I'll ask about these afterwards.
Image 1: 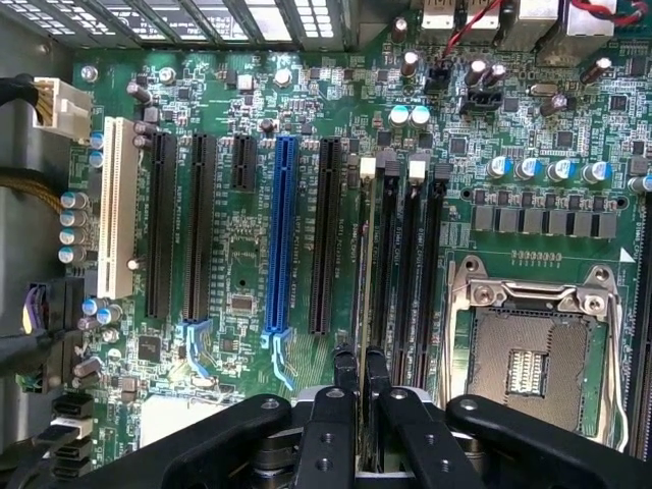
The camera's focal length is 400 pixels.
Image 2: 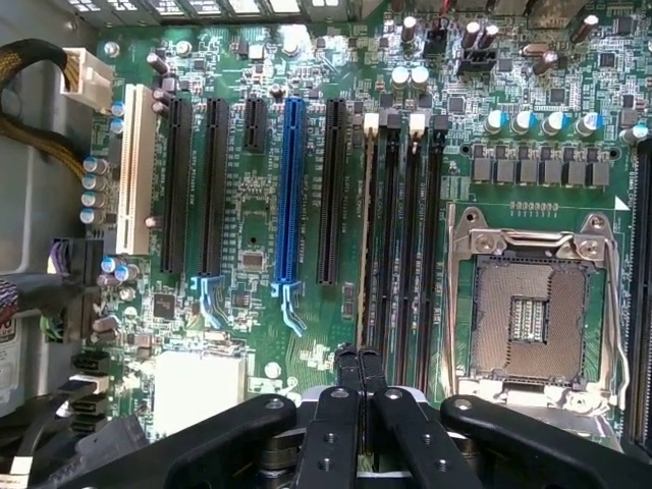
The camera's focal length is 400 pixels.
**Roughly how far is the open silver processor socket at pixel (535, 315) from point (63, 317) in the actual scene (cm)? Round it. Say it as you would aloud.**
Twenty-two centimetres

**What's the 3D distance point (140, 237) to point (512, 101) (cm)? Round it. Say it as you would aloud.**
Twenty centimetres

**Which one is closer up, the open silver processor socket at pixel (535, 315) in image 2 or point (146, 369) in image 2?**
The open silver processor socket at pixel (535, 315) in image 2

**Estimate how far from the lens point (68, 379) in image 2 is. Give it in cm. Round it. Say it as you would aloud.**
Twenty-two centimetres

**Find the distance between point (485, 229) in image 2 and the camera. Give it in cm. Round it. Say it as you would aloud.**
Nineteen centimetres

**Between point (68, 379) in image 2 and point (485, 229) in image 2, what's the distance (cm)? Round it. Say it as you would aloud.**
Twenty-three centimetres

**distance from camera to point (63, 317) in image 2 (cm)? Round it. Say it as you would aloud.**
Nineteen centimetres

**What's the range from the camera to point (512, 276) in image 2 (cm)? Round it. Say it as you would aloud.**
Nineteen centimetres

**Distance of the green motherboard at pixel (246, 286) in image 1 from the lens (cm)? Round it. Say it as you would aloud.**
Twenty centimetres

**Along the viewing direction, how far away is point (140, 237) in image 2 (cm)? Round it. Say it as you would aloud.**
Twenty centimetres

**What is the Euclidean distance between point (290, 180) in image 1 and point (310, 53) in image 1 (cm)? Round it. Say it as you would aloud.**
Six centimetres

